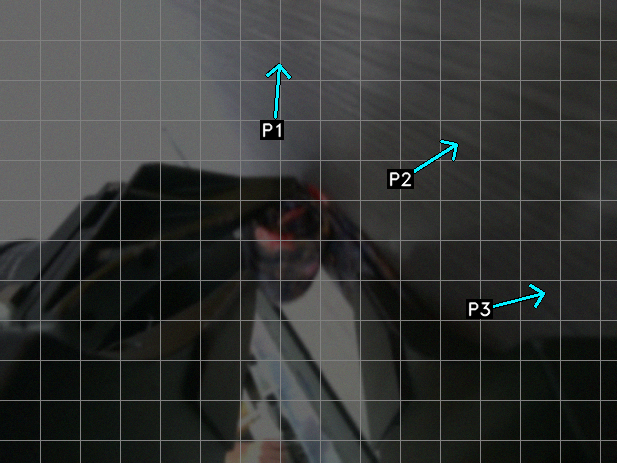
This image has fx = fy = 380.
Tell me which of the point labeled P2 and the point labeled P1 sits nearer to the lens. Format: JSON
{"estimate": "point labeled P2"}
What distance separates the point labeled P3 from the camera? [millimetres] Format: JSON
{"estimate_mm": 89}
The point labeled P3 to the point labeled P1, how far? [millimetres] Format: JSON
{"estimate_mm": 135}
